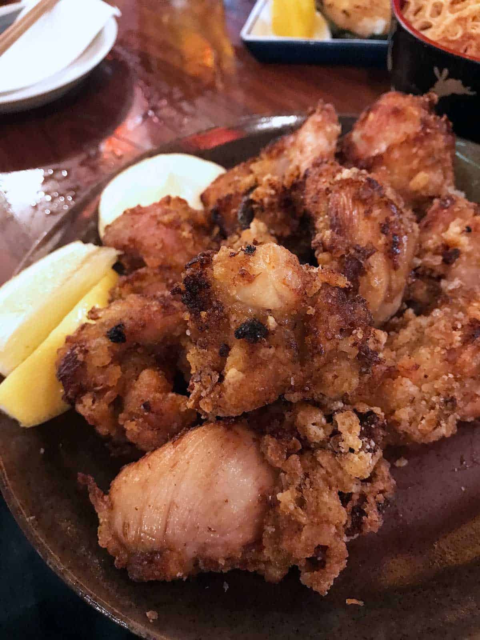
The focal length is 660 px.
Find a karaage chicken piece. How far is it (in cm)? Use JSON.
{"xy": [251, 497], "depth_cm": 16.0}
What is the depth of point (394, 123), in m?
0.215
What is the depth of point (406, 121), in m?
0.214
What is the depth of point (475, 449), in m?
0.186
